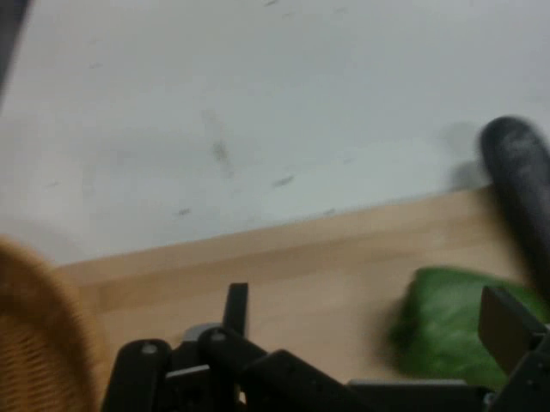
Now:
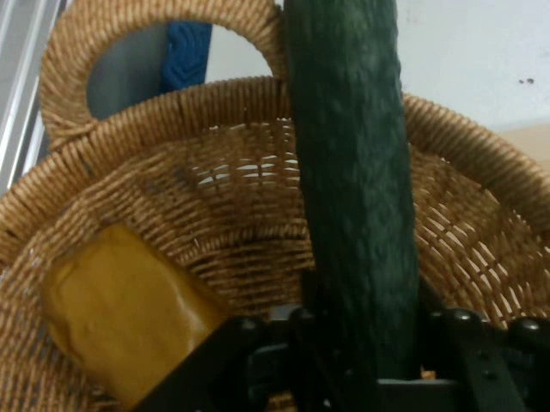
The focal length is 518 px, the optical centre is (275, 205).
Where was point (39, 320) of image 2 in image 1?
out of view
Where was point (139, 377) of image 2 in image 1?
out of view
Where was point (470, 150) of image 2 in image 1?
[38, 281]
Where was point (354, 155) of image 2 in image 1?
out of view
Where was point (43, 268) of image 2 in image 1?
out of view
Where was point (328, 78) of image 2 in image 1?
out of view
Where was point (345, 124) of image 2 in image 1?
out of view
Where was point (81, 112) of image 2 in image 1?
out of view
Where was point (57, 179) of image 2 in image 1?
out of view
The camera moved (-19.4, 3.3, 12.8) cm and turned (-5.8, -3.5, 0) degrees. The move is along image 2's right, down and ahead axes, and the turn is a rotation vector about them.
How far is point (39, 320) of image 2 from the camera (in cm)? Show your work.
In image 1: out of view, so can't triangulate
Depth: about 23.1 cm
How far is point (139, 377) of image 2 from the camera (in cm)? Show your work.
In image 1: out of view, so can't triangulate
Depth: about 19.2 cm
